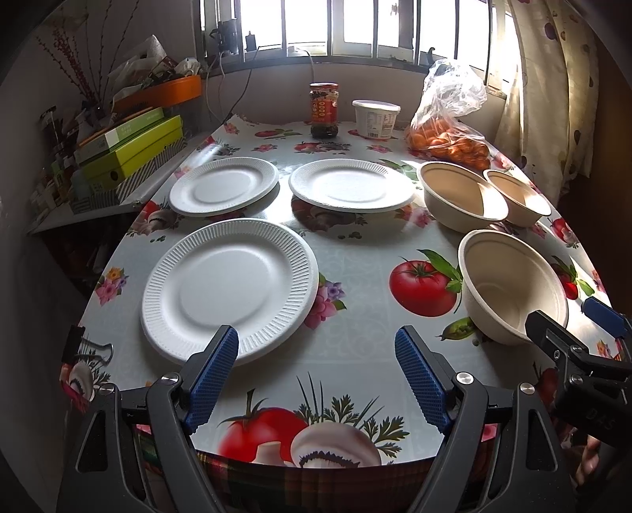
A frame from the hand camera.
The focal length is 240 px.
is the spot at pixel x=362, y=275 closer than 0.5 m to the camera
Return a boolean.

True

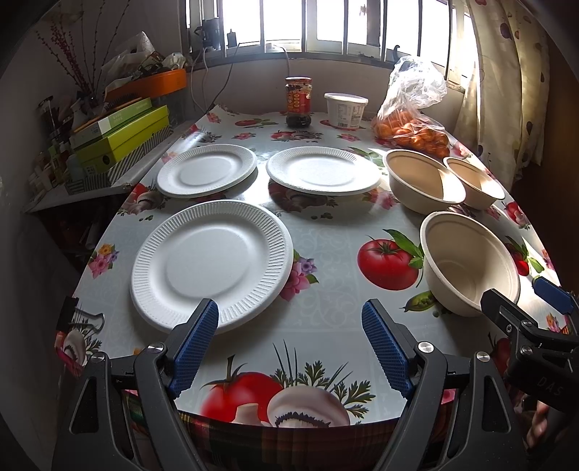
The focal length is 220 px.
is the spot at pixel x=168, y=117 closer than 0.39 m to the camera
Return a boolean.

False

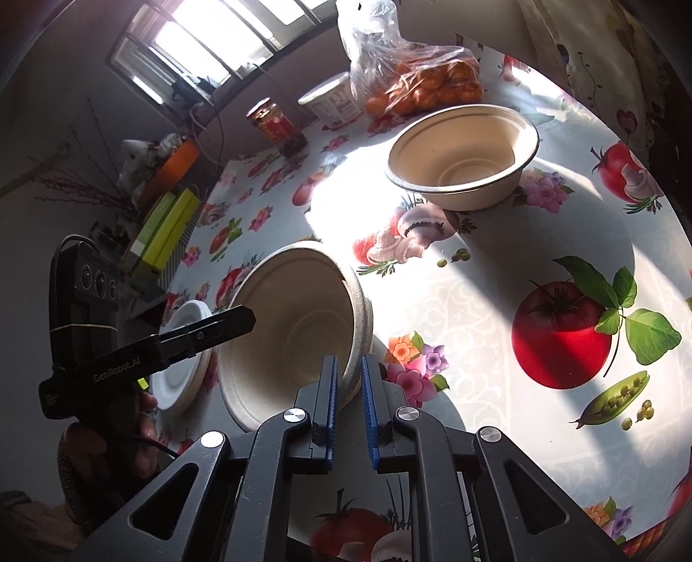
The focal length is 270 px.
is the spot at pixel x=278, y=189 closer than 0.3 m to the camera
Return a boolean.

False

